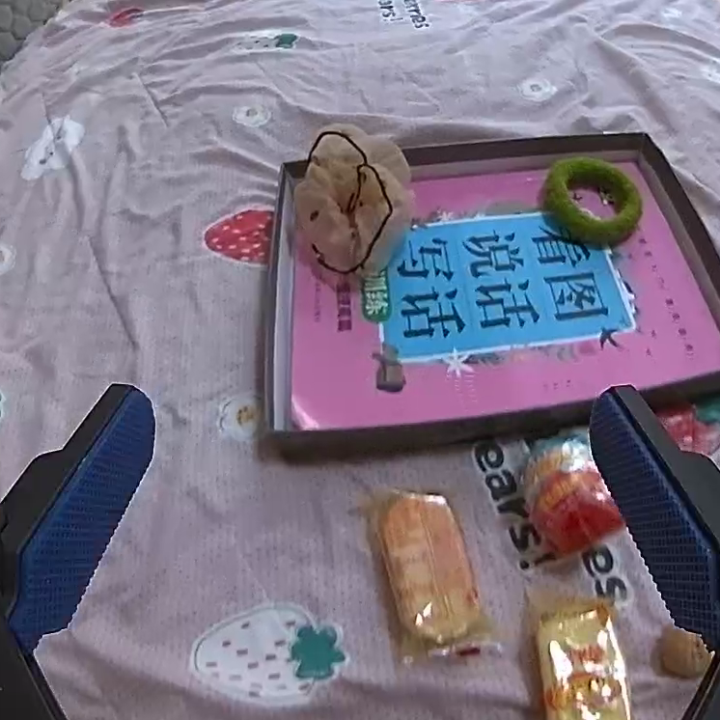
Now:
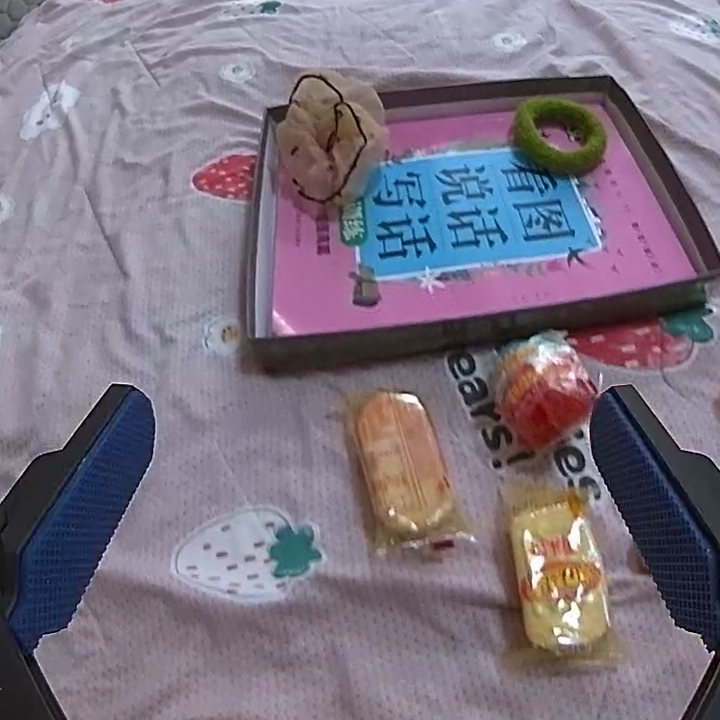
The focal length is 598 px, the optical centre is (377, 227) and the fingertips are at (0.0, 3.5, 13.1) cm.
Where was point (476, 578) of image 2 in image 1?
[501, 682]
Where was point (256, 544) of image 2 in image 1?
[277, 643]
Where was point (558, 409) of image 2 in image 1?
[591, 519]
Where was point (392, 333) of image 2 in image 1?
[418, 428]
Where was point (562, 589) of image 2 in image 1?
[586, 696]
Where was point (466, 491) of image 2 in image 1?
[492, 593]
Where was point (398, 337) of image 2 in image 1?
[424, 430]
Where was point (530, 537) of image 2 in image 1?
[557, 647]
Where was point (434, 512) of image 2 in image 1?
[462, 623]
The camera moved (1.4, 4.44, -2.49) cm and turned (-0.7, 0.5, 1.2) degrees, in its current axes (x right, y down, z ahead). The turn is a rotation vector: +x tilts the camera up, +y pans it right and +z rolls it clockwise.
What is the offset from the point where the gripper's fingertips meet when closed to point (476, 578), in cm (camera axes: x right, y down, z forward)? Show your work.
Same point in image 1: (501, 682)
Lens distortion: too large to triangulate
Estimated depth ≈ 24.6 cm
Right of the camera ≈ 4.7 cm
Down from the camera ≈ 16.7 cm
Offset = (right, down, depth) − fingertips = (4.7, 16.7, 24.6) − (0.0, 3.5, 13.1) = (4.7, 13.2, 11.5) cm
If I closed now, would that point be between the fingertips? no
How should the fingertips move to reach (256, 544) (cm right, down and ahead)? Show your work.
Same point in image 1: (277, 643)
Lens distortion: too large to triangulate
Estimated depth ≈ 27.2 cm
Right of the camera ≈ -6.3 cm
Down from the camera ≈ 16.3 cm
Offset = (right, down, depth) − fingertips = (-6.3, 16.3, 27.2) − (0.0, 3.5, 13.1) = (-6.3, 12.8, 14.1) cm
If I closed now, would that point be between the fingertips? no
